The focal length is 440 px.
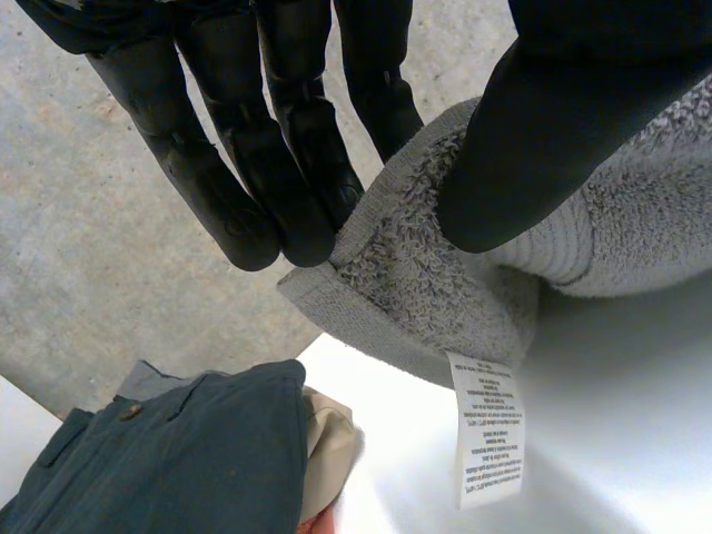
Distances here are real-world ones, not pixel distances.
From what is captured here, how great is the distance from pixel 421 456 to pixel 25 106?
56.2cm

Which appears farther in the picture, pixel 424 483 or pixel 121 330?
pixel 121 330

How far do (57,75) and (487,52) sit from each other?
0.58 metres

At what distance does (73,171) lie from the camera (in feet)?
1.70

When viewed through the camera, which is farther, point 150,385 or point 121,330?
point 121,330

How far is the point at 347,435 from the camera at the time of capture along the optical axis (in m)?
0.35

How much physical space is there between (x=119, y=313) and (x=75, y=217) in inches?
5.15

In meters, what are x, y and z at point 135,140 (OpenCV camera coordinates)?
(-0.271, -0.159, 0.530)

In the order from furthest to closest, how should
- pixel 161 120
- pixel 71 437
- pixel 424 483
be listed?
pixel 71 437 > pixel 424 483 > pixel 161 120

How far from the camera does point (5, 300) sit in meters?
0.53

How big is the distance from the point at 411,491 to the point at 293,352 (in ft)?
1.32

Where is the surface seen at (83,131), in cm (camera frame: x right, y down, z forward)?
(-32.4, -16.5, 51.4)

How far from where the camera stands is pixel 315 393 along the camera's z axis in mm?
371

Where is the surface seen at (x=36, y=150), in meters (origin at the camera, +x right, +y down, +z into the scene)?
(-0.374, -0.140, 0.504)

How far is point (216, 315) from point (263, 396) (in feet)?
1.07

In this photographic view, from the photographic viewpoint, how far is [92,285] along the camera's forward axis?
54.8cm

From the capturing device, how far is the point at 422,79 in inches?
25.50

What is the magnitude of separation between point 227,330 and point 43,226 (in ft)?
0.85

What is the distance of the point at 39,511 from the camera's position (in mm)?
298

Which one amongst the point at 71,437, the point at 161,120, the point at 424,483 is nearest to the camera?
the point at 161,120

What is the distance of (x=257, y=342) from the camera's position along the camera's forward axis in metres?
0.65

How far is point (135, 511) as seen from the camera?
25.9 cm

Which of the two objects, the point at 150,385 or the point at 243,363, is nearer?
the point at 150,385
